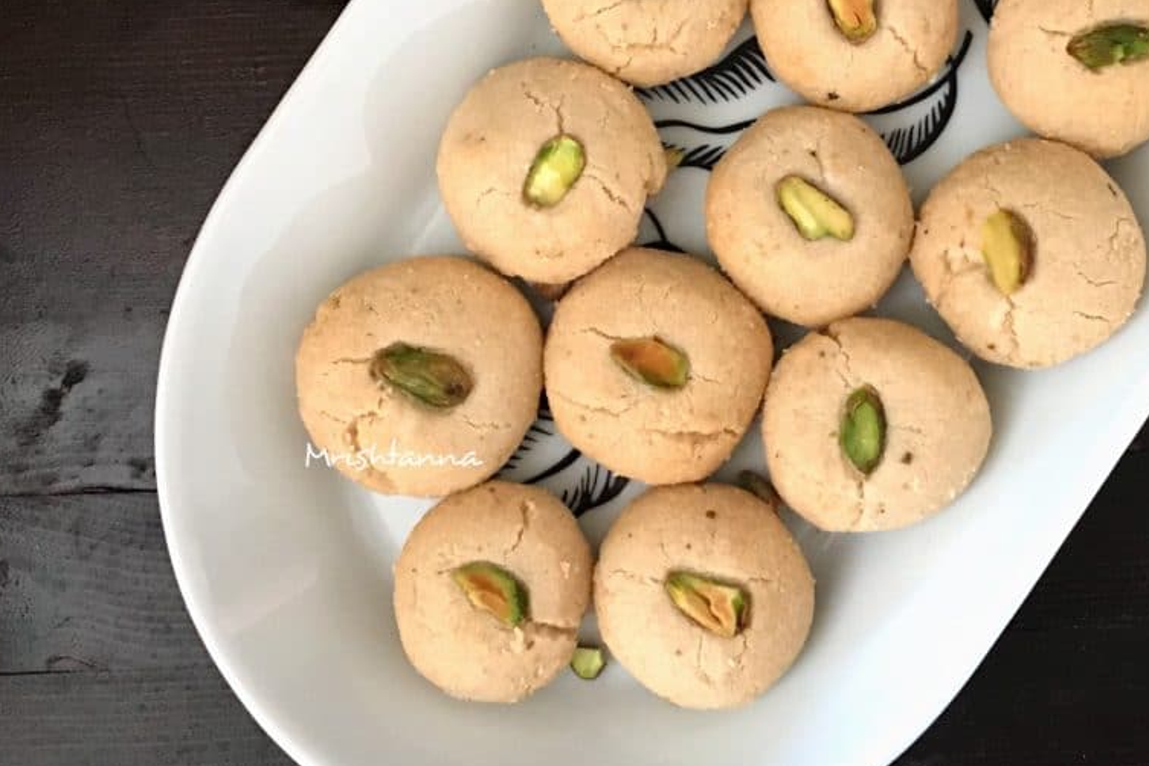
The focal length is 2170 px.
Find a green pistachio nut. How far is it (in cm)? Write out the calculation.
Location: (421, 374)
Opposite edges: (370, 360), (472, 389)
Size in pixels = sqrt((472 - 370)^2 + (389 - 360)^2) = 106 px
True size ≈ 1.7 cm
Distance = focal length * true size / size in pixels = 2170 * 1.7 / 106 = 34.8 cm
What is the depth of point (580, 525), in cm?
36.7
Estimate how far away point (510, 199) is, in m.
0.348
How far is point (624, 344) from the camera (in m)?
0.349
